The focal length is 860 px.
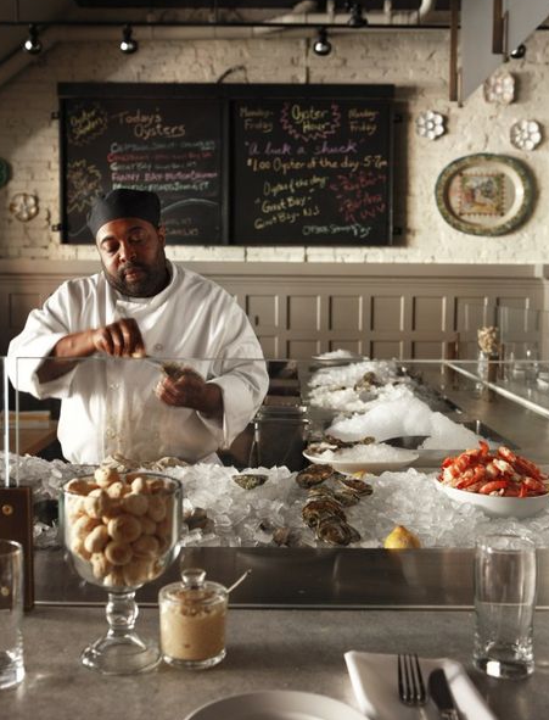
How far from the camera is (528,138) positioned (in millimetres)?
6600

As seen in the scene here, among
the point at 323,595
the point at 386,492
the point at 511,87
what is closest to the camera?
the point at 323,595

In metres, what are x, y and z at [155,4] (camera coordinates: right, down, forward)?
(-0.89, -2.64, 6.38)

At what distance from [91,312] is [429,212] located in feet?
15.0

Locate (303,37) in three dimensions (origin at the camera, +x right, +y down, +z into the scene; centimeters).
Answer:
(22, -247, 657)

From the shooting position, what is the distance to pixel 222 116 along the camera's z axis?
655 cm

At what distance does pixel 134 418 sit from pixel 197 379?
121mm

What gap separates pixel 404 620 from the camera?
1164 millimetres

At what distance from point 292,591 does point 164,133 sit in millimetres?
5799

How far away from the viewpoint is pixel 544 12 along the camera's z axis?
289cm

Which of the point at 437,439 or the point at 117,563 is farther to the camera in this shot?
the point at 437,439

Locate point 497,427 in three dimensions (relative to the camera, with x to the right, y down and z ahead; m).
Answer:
(0.47, 0.14, 1.80)

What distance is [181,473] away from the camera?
1.31 m

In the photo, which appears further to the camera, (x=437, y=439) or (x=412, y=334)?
(x=412, y=334)

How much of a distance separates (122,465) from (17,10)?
223 inches

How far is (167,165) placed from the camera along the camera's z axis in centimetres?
660

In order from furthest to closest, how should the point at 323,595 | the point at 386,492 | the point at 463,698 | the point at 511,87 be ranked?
the point at 511,87 → the point at 386,492 → the point at 323,595 → the point at 463,698

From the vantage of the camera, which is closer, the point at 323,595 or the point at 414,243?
the point at 323,595

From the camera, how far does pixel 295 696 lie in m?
0.92

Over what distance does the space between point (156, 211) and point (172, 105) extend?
165 inches

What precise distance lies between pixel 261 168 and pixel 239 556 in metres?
5.58

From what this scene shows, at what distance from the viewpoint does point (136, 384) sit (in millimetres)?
1321

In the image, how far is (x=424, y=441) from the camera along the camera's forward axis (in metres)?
1.56
